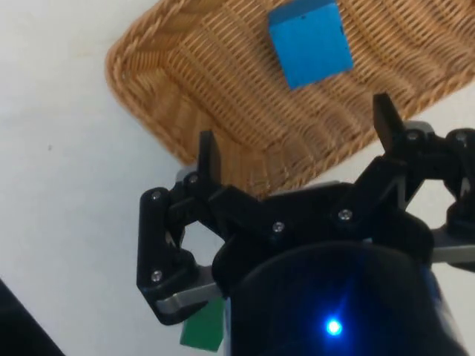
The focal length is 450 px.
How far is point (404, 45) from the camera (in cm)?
37.3
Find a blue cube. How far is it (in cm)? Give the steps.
Pixel: (306, 27)
Opposite edges: (276, 50), (342, 28)
Size in the image = √((342 − 276)² + (50 − 28)²) = 70 px
Actual size ≈ 4.9 cm
Distance from the camera = focal length × actual size ÷ size in the image = 450 × 4.9 ÷ 70 = 31.5 cm
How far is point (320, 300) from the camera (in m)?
0.107
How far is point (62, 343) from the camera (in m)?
0.664
